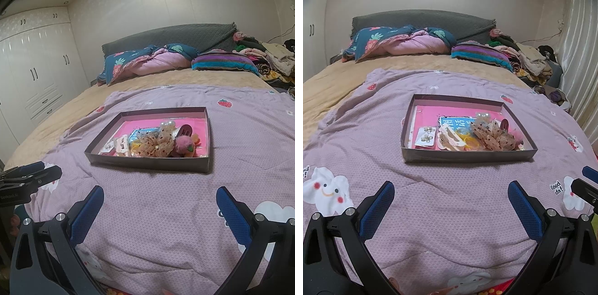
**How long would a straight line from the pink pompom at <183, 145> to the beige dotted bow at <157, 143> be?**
2.4 in

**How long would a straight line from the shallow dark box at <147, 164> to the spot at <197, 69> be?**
44.6 in

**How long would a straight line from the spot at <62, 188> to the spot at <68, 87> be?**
102.7 in

